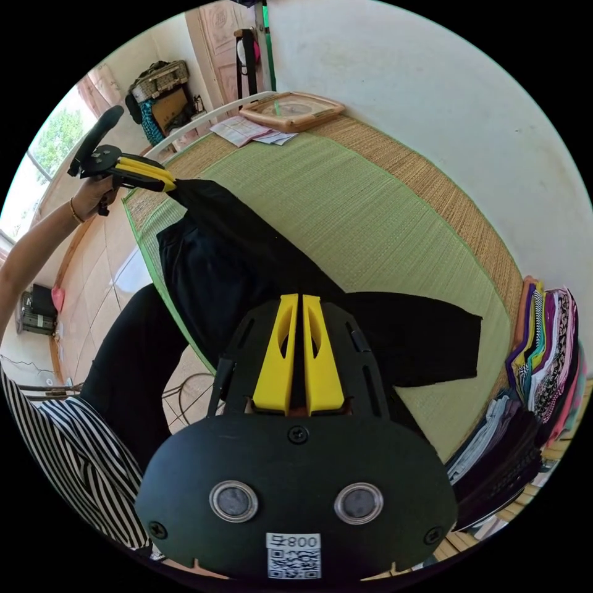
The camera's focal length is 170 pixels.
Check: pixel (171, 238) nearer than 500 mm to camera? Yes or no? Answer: yes
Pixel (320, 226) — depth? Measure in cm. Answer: 34.0 cm
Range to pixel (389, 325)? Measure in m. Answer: 0.290 m
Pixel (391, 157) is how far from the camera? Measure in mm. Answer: 387 mm
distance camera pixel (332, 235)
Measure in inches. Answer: 13.2 in
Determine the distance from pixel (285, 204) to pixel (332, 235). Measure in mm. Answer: 128 mm
